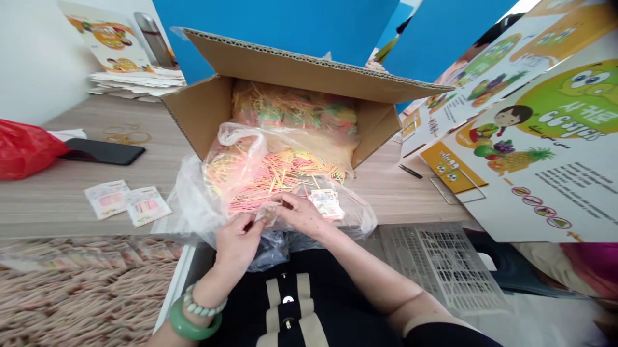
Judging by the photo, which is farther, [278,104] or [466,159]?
[466,159]

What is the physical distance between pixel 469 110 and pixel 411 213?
44.4 cm

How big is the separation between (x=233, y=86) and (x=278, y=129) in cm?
20.4

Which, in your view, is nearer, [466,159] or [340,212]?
[340,212]

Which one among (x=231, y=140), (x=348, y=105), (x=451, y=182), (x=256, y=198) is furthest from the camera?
(x=451, y=182)

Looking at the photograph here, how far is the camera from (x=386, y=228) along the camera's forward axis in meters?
1.033

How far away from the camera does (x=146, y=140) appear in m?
0.435

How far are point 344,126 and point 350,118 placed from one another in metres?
0.041

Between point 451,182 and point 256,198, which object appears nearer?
point 256,198

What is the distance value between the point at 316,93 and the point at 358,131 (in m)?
0.202

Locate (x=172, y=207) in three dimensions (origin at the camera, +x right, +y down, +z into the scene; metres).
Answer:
(-0.294, 0.101, 0.335)

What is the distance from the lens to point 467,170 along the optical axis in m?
0.532

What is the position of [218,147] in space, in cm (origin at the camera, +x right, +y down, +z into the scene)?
(-21.1, -8.3, 37.1)

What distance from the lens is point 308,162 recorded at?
470 mm

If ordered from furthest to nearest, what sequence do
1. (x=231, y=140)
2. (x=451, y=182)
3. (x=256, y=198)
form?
(x=451, y=182) → (x=256, y=198) → (x=231, y=140)

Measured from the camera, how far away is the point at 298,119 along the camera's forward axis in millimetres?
428

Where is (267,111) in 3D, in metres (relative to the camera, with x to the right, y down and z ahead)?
(-0.097, -0.217, 0.399)

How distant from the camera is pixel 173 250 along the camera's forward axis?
405 millimetres

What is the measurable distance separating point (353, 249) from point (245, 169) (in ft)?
0.915

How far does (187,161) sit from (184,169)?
28 millimetres

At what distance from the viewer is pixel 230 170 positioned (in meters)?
0.374

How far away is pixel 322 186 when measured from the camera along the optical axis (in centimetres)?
45.6

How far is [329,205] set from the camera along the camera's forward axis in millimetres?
416
